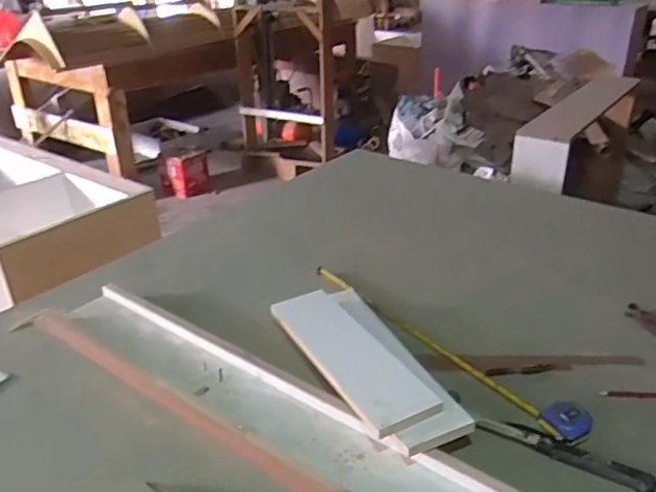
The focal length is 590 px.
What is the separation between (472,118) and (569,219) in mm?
1131

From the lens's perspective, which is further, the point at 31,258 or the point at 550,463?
the point at 31,258

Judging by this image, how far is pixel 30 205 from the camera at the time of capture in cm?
232.9

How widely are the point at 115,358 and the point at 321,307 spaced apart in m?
0.39

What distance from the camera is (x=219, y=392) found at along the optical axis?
979 mm

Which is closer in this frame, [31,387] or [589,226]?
[31,387]

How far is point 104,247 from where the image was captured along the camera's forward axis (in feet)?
6.80

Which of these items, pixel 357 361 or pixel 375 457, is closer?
pixel 375 457

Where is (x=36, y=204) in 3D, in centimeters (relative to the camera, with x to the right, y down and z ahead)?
(-114.6, -16.5, 235.0)

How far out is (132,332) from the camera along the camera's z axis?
1152 mm

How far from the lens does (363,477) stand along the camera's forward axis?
80.6 centimetres

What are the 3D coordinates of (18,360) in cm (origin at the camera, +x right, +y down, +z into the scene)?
(-57.2, 21.1, 110.2)

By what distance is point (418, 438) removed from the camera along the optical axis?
82.3cm

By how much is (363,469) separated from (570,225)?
4.120 feet

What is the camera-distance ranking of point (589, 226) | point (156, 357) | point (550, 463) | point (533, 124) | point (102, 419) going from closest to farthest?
point (550, 463)
point (102, 419)
point (156, 357)
point (589, 226)
point (533, 124)

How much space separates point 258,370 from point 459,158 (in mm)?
1975

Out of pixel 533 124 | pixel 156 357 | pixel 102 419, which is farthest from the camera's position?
pixel 533 124

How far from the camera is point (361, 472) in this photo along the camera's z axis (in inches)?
32.06

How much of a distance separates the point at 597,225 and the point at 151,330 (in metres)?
1.33

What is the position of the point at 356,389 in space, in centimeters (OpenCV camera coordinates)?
(4.5, 22.3, 91.5)

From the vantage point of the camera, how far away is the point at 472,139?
106.99 inches

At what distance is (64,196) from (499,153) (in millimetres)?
1853

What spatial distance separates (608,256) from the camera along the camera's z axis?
1748mm
